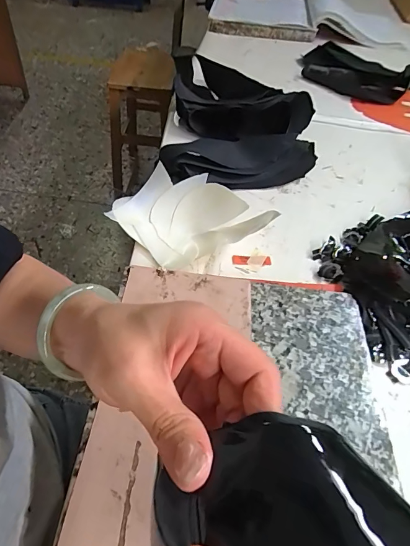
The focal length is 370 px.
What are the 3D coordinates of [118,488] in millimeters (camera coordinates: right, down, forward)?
(-74, 179, 300)

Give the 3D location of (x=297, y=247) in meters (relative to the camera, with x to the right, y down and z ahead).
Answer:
(0.125, -0.035, 0.546)

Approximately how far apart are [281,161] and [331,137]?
0.562 feet

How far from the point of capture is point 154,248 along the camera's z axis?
505mm

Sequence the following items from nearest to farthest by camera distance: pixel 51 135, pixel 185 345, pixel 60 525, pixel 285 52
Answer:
pixel 185 345
pixel 60 525
pixel 285 52
pixel 51 135

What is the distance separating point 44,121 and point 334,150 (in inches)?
71.36

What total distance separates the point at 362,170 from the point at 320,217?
156 mm

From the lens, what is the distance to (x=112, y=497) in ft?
0.970

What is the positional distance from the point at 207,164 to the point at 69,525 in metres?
0.494

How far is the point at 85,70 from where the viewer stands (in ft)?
7.907

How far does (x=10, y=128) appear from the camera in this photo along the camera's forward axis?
185.0 cm

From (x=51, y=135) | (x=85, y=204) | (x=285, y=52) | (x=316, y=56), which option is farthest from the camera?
(x=51, y=135)

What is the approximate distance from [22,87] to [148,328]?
2.438m

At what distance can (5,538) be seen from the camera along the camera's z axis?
284 millimetres

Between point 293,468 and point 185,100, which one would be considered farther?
point 185,100

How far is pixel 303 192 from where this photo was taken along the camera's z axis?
2.073 feet

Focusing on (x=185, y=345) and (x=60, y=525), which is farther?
(x=60, y=525)

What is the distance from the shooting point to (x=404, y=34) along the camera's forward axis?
45.13 inches

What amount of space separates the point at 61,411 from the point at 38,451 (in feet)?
0.341

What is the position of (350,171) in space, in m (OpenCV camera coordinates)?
(0.241, -0.172, 0.674)

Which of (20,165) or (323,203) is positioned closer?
(323,203)

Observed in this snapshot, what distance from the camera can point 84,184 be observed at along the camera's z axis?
65.53 inches

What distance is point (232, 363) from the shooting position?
170mm
